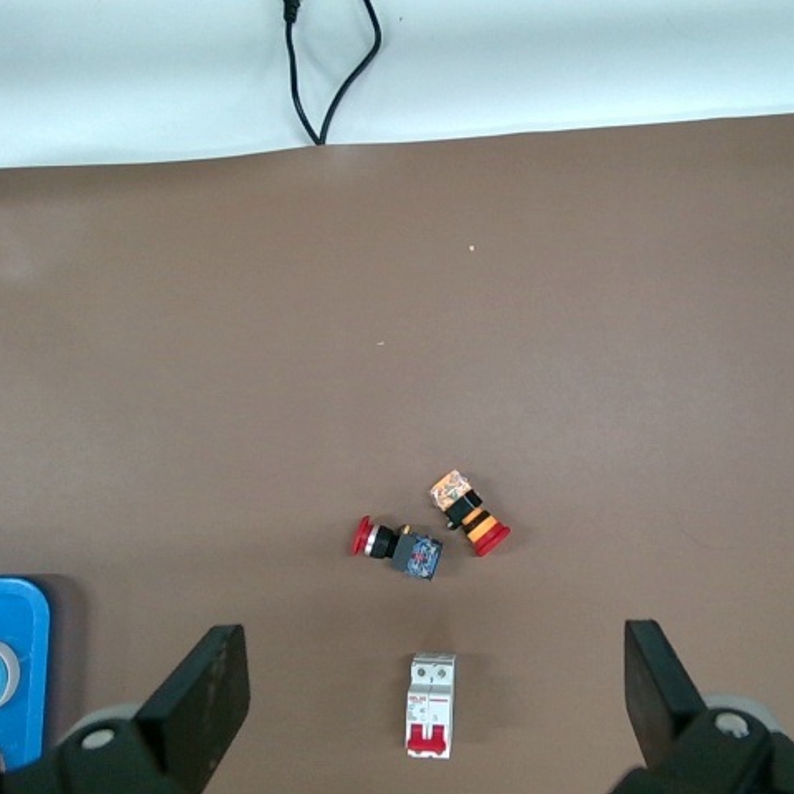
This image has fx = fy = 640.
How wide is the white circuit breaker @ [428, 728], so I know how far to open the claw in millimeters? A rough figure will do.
35
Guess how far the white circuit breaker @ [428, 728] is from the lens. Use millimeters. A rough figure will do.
517
